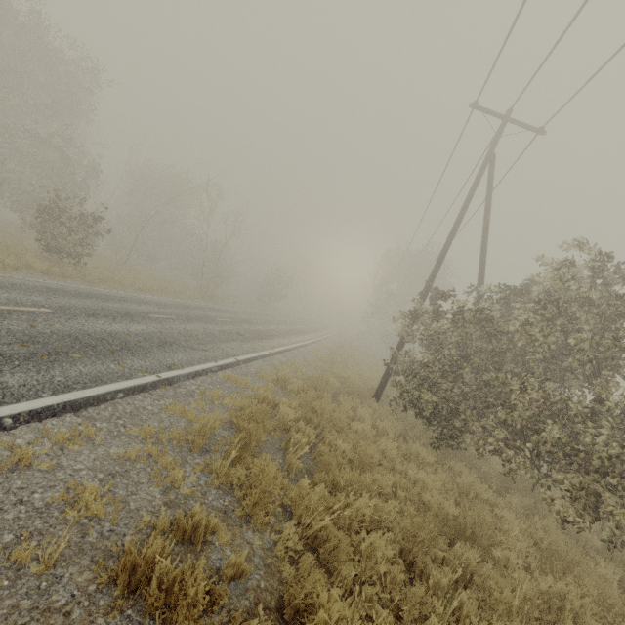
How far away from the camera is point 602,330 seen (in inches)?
278

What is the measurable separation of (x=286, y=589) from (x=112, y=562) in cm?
165

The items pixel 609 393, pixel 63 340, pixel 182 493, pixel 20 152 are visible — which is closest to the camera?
pixel 182 493

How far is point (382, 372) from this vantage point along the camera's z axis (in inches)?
781

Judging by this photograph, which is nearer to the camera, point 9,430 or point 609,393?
point 9,430

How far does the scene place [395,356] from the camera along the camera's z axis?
11.9 m

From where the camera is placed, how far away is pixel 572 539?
6.34m

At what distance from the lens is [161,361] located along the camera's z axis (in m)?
7.28

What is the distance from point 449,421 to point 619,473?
3.78 m

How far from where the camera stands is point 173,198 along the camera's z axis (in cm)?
2334

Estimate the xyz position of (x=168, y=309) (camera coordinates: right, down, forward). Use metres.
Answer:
(-6.34, -0.15, 13.76)

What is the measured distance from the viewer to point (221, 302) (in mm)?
28078

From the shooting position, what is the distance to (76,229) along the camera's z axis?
15.2 metres

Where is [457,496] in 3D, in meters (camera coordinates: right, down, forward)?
(2.95, 3.75, 6.36)

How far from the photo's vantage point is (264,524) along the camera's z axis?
3783 mm

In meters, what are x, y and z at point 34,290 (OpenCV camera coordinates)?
(-7.83, -0.62, 8.81)

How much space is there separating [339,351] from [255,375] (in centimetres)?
1306

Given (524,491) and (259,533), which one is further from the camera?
(524,491)

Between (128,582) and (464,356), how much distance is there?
9.27 metres

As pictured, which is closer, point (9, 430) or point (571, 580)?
point (9, 430)

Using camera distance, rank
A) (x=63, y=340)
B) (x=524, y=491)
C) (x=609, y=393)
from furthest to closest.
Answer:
(x=524, y=491) > (x=609, y=393) > (x=63, y=340)
